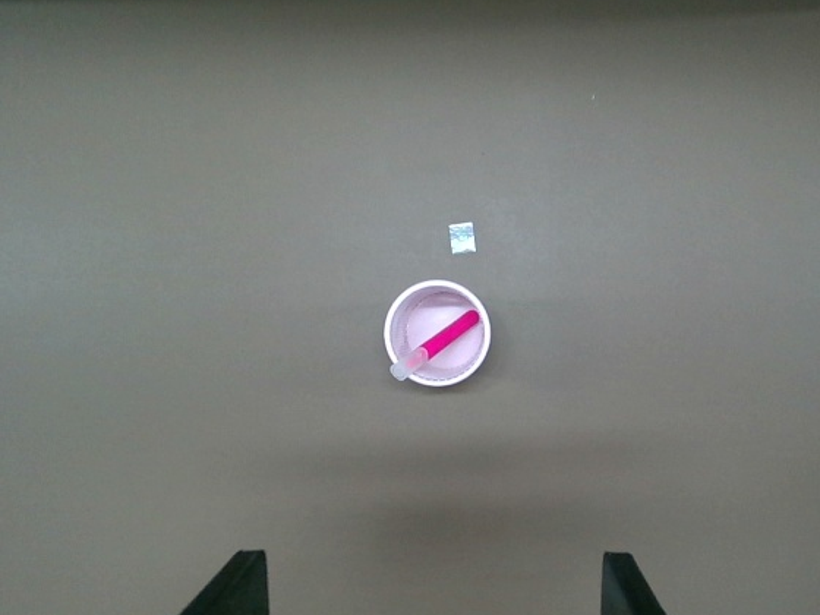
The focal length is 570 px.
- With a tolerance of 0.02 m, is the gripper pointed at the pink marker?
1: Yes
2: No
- 2: No
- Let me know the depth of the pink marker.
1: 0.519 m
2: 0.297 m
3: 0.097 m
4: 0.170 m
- 1: 0.519 m
